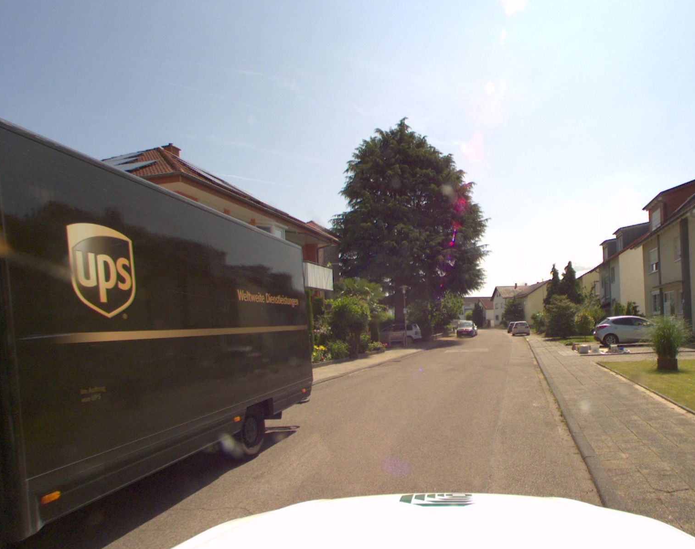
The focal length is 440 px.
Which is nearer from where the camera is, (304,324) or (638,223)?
(304,324)

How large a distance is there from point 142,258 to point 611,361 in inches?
535

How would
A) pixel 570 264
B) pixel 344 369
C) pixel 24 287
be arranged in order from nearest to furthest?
1. pixel 24 287
2. pixel 344 369
3. pixel 570 264

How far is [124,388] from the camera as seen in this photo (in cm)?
359

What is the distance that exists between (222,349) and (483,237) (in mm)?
32412

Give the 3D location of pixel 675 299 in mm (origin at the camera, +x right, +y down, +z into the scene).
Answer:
(17819, 1207, 21285)

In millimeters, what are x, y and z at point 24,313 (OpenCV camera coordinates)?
(-1781, 243, 2899)

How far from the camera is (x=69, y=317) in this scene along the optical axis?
332 centimetres

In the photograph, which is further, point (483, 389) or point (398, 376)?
point (398, 376)

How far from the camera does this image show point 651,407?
20.1ft

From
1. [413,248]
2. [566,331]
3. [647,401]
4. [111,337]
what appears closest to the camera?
[111,337]

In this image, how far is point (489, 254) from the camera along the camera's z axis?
37296 mm

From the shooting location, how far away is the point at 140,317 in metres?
3.88

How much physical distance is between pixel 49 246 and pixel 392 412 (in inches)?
224

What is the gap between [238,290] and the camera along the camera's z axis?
5345mm

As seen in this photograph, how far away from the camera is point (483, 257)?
3696 centimetres

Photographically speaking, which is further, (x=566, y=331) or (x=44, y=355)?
(x=566, y=331)

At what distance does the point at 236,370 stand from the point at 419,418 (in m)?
3.25

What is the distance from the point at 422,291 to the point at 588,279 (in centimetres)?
2807

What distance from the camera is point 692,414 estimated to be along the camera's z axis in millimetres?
5418

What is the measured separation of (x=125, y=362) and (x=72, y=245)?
0.89 metres

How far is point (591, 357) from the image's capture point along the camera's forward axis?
48.9 feet

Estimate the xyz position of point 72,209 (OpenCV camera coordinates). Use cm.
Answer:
(-179, -40, 347)
